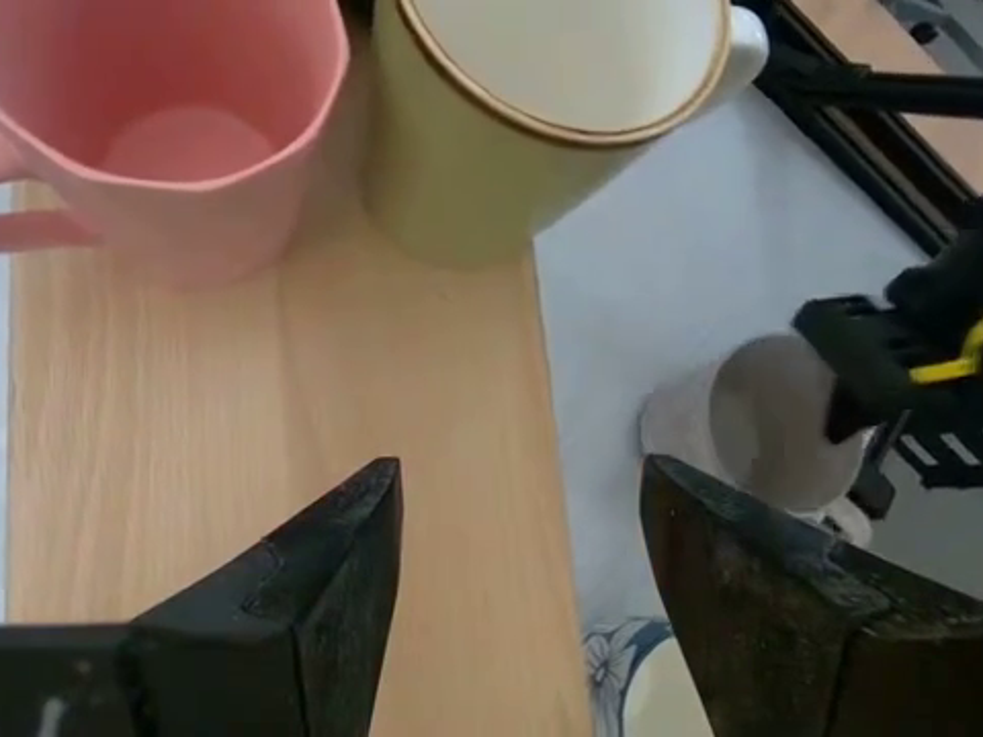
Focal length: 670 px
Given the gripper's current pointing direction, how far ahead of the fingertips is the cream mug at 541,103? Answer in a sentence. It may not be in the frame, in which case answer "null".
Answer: The cream mug at 541,103 lies ahead of the gripper tips, along the gripper axis, by 7.9 cm.
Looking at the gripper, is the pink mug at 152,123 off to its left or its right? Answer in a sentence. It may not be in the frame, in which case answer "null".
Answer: With the gripper as reference, the pink mug at 152,123 sits to the left.
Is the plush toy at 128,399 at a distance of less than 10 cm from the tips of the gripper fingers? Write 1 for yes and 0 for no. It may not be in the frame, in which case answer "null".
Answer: null
